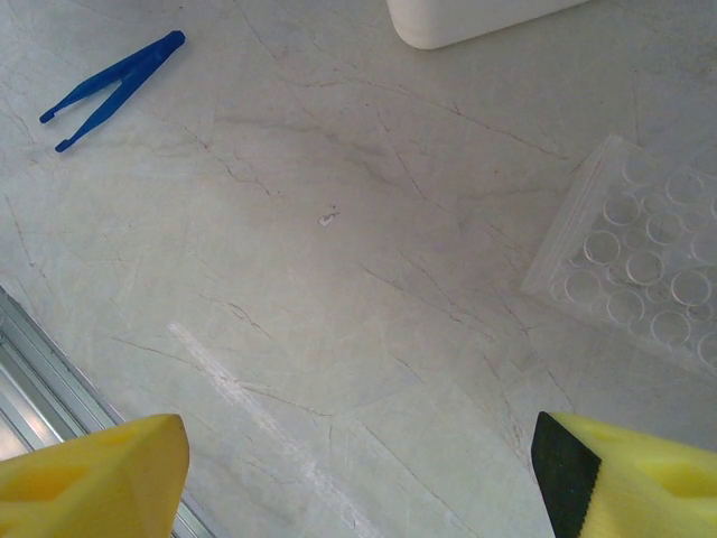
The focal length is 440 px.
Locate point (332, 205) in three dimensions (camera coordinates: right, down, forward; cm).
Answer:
(-1.2, -3.6, 24.5)

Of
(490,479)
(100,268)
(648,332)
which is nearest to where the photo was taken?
(648,332)

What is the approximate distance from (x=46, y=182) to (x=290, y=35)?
0.592 ft

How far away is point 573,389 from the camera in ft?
0.70

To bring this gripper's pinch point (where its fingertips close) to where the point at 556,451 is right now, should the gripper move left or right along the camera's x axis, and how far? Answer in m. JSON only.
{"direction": "right", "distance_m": 0.037}

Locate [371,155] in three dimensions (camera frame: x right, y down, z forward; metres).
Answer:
(0.010, -0.064, 0.245)

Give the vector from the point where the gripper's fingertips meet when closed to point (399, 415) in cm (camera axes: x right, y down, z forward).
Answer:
(2.2, 3.9, 13.2)

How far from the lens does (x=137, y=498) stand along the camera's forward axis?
74 mm

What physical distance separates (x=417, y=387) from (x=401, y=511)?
0.203 ft

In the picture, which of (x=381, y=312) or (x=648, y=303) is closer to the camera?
(x=648, y=303)

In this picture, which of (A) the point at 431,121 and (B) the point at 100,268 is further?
(B) the point at 100,268

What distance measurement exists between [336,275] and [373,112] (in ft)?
0.31

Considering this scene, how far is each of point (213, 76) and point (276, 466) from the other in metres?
0.23

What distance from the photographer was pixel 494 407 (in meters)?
0.22

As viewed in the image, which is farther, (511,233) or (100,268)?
(100,268)

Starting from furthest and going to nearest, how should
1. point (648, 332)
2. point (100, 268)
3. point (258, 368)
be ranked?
point (100, 268)
point (258, 368)
point (648, 332)

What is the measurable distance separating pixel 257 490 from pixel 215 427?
1.57 inches

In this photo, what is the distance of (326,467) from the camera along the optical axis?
8.97 inches

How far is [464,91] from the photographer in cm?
24.0

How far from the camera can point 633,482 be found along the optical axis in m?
0.06

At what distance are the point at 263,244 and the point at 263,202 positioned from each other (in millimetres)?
25

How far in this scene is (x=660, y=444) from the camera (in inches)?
2.89

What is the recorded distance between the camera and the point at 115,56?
0.28m

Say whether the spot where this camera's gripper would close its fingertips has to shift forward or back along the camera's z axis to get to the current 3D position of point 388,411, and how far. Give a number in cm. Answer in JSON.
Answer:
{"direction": "forward", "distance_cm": 13.3}

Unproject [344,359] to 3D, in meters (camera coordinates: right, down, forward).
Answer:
(-0.005, 0.047, 0.233)

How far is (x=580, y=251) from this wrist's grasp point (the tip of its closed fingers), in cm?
14.4

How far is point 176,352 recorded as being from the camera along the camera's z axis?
0.25 meters
